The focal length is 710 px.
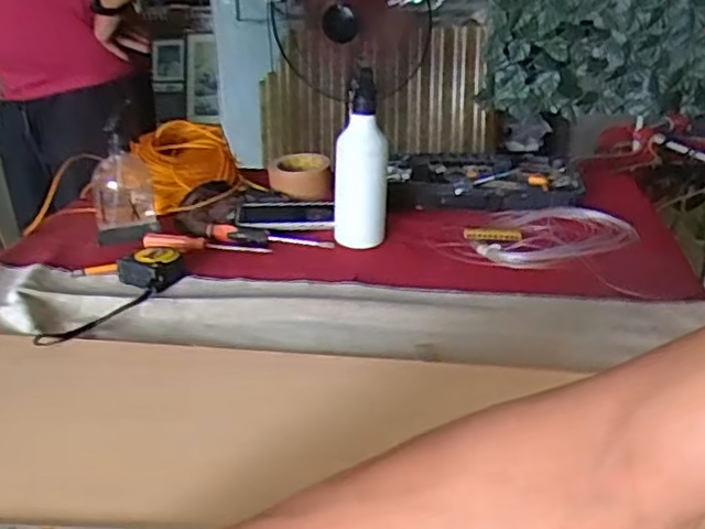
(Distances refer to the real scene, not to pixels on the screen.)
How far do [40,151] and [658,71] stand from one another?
4.439 feet

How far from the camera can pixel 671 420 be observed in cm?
25.0

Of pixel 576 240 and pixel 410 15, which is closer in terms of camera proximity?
pixel 576 240

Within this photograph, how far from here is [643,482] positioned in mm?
264

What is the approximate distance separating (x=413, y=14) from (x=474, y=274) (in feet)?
6.54

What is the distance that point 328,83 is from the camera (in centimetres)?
208.2

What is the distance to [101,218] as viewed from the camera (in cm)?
105.8

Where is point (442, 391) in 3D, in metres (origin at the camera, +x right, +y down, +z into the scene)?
(0.084, 0.120, 0.663)

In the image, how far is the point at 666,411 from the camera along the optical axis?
0.824ft

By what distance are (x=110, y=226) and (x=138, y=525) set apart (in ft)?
2.06

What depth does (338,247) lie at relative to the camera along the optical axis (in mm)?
994

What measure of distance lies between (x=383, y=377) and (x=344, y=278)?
0.23m

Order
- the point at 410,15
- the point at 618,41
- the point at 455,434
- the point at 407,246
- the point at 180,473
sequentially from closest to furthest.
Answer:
the point at 455,434 < the point at 180,473 < the point at 407,246 < the point at 618,41 < the point at 410,15

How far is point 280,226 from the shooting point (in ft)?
3.40

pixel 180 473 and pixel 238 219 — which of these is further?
pixel 238 219

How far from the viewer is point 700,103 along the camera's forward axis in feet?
5.18

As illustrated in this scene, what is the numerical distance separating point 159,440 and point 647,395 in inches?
17.63

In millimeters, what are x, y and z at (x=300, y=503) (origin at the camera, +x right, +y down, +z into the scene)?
(-24, 109, 322)

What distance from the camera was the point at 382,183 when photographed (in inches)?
38.77

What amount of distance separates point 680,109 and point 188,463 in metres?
1.41

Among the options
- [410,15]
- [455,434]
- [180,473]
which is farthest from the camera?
[410,15]

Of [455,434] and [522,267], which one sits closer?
[455,434]

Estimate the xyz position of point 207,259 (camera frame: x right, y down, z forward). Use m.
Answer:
(-0.192, -0.007, 0.935)
